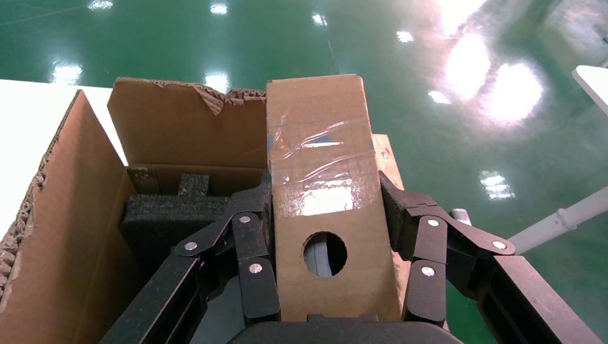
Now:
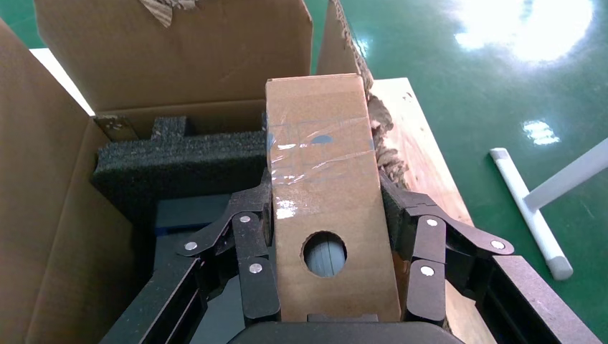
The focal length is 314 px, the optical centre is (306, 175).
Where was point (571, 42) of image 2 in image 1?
[526, 121]
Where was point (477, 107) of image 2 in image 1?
[444, 168]
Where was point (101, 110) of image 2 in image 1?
[135, 162]
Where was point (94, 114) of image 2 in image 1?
[128, 165]
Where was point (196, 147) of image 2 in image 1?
[217, 207]
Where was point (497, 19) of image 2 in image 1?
[468, 91]
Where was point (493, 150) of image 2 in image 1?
[455, 210]
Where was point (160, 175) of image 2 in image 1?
[181, 228]
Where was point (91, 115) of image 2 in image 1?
[125, 166]
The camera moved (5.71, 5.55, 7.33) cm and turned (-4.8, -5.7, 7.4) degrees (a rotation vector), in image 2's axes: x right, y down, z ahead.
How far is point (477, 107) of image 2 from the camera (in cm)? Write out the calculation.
In image 1: (444, 168)
Lens distortion: small
Corrected for the turn = (444, 168) rotated by (4.8, 5.7, -7.4) degrees = (480, 120)
Disparity in y = 120 - 107 = 13 px
Pixels from centre = 120 - 175 = -55 px
Depth = (focal length · move down - pixels from centre · move ahead) / disparity = (314 · 5.55 - (-55) · 7.33) / 13 = (1742.7 - (-403.15)) / 13 = 2145.85 / 13 = 165.1 cm
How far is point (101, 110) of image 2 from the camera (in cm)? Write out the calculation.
In image 1: (135, 162)
Lens distortion: small
Corrected for the turn = (135, 162) rotated by (4.8, 5.7, -7.4) degrees = (171, 156)
Disparity in x = 171 - 101 = 70 px
Pixels from centre = 171 - 306 = -135 px
Depth = (focal length · move right - pixels from centre · move ahead) / disparity = (314 · 5.71 - (-135) · 7.33) / 70 = (1792.94 - (-989.55)) / 70 = 2782.49 / 70 = 39.7 cm
